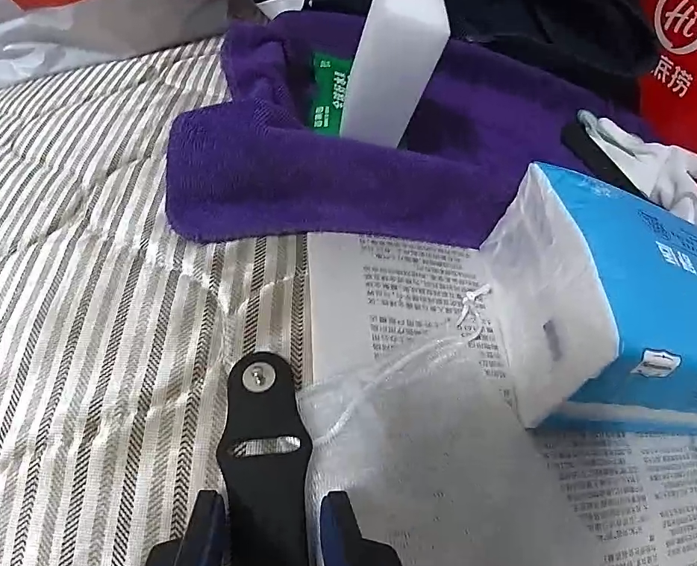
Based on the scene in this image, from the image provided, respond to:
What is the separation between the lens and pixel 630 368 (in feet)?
0.372

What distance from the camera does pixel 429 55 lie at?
0.178 meters

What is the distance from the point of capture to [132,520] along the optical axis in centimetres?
10.3

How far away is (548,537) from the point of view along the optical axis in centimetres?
12.1

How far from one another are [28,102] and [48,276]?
7.63 inches

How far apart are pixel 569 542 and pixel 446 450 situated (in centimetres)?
5.5

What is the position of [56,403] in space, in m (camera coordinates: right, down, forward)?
(-0.093, 0.035, 0.121)

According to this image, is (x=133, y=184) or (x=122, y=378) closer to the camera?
(x=122, y=378)

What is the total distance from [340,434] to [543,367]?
0.237 ft

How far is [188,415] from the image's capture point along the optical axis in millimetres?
129

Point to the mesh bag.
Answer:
(428, 469)

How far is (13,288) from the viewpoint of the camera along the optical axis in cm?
14.8

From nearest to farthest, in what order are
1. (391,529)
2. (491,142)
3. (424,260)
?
(391,529), (424,260), (491,142)

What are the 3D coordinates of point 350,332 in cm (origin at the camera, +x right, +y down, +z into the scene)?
(0.1, 1.7, 16.0)

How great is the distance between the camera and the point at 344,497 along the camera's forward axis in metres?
0.105

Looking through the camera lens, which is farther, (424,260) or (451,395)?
(424,260)

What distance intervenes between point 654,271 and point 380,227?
11.0 cm

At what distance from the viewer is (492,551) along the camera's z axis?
0.378 feet
